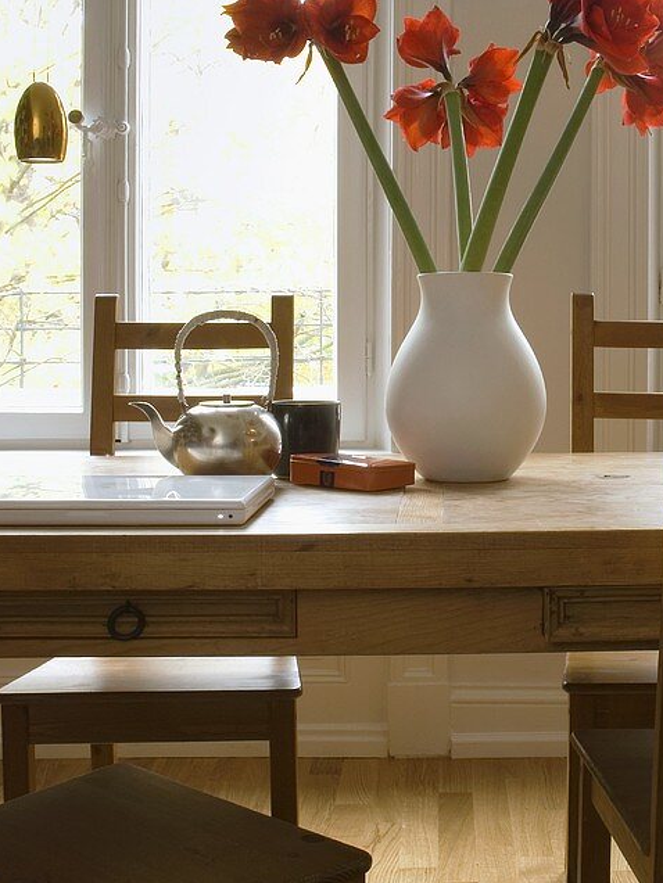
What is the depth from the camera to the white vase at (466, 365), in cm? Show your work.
Opposite edges: (462, 271), (462, 484)
Actual size across the view ~ 27.4 cm
Size in pixels = 484 - 271 = 213 px
Focal length ~ 1330 px
Depth = focal length * actual size / size in pixels = 1330 * 27.4 / 213 = 171.1 cm
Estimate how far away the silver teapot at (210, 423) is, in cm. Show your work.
Opposite edges: (208, 312), (208, 475)
Actual size across the view ~ 20.4 cm
Size in pixels = 475 - 312 = 163 px
Depth = focal length * actual size / size in pixels = 1330 * 20.4 / 163 = 166.5 cm
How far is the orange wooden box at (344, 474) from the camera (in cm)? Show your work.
Opposite edges: (289, 474), (415, 474)
Actual size across the view ~ 15.7 cm
Size in pixels = 415 - 289 = 126 px
Depth = focal length * actual size / size in pixels = 1330 * 15.7 / 126 = 165.7 cm
